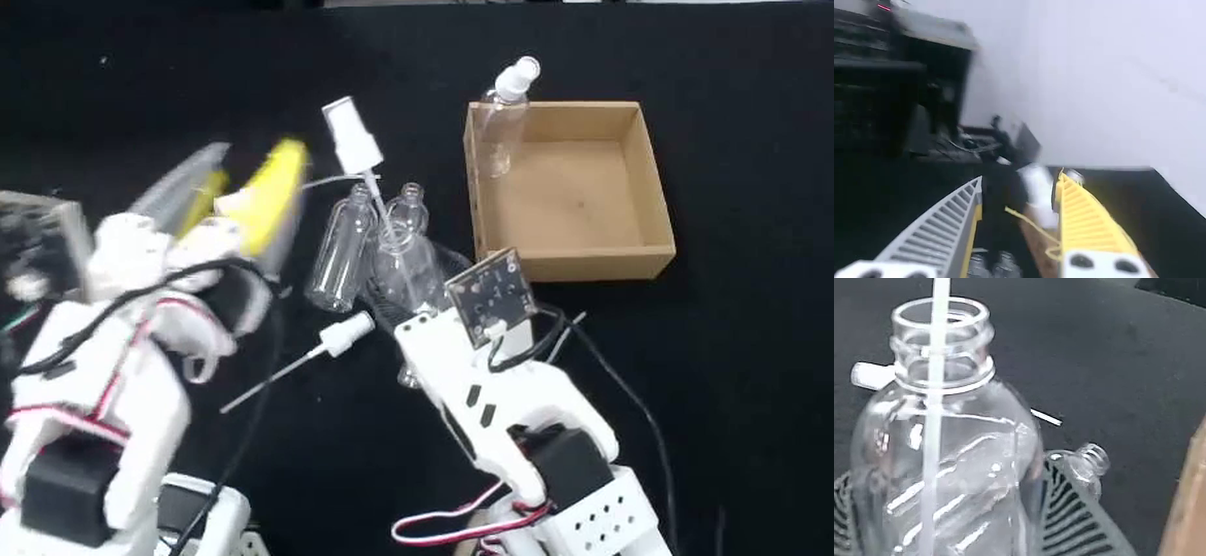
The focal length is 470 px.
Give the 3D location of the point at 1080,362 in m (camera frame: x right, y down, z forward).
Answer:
(0.056, -0.050, 0.440)

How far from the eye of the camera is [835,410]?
0.37 meters

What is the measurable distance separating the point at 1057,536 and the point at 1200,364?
1.275 ft

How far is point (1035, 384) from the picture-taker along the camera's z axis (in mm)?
417

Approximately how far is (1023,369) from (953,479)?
13.04 inches

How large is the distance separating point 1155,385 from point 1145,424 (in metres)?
0.05

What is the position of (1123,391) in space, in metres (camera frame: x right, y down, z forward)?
(0.090, -0.022, 0.420)

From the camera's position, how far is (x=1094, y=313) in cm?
49.1

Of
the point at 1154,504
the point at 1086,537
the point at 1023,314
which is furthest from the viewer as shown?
the point at 1023,314

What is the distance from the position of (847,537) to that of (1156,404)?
1.138 feet

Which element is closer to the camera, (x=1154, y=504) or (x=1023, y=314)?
(x=1154, y=504)

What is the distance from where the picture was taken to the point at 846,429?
1.174 ft

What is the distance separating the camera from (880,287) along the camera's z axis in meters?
0.48

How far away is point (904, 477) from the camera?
0.338 ft

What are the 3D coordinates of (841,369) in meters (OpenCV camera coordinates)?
(-0.156, -0.042, 0.397)

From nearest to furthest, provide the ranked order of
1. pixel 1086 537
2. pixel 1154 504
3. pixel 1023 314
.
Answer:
pixel 1086 537, pixel 1154 504, pixel 1023 314

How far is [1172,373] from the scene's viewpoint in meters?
0.44

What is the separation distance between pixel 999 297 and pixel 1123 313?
0.13 metres

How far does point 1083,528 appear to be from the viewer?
0.335 feet

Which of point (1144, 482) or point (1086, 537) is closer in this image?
point (1086, 537)

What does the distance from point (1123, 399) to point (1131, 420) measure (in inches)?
0.90

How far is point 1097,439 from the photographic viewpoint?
0.38 meters

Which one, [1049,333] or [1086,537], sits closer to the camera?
[1086,537]
